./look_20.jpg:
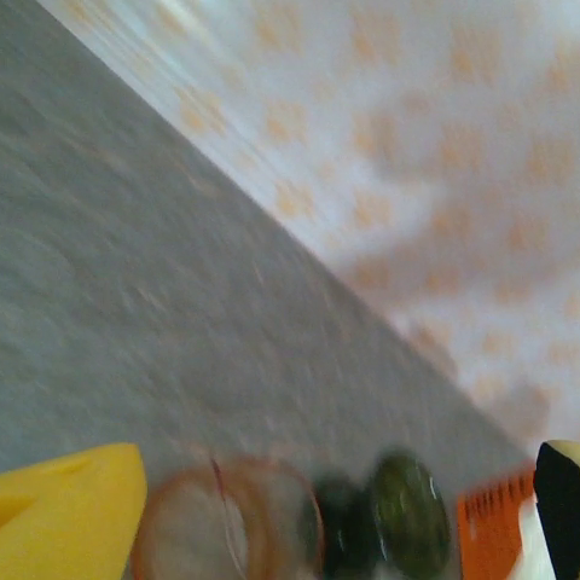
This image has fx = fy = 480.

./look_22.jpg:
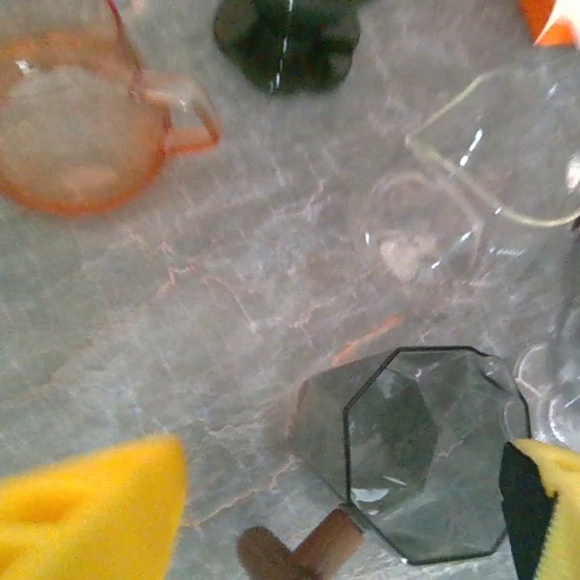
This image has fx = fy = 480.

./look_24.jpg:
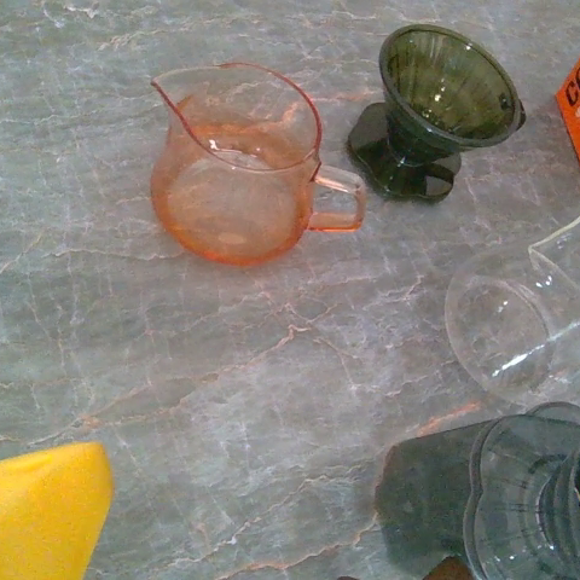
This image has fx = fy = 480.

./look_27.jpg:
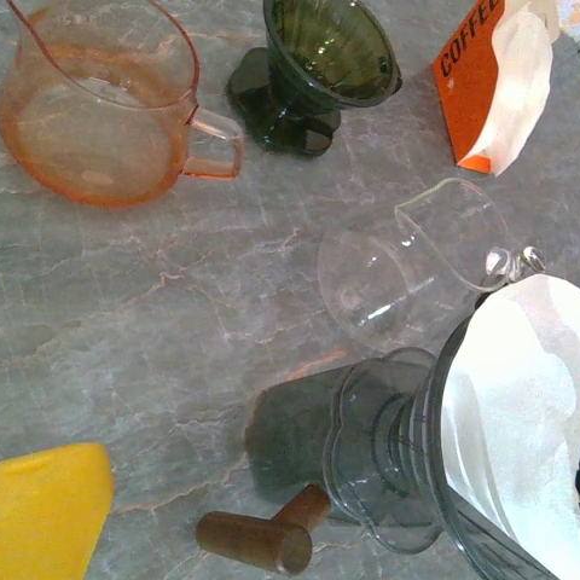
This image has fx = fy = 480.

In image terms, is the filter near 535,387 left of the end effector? no
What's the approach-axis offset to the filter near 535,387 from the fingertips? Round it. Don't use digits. six centimetres
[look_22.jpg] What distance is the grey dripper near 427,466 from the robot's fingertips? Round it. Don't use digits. nine centimetres
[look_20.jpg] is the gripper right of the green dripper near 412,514 no
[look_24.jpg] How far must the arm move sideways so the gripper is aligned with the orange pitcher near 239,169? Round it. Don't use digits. five centimetres to the left
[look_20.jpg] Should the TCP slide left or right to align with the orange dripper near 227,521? left
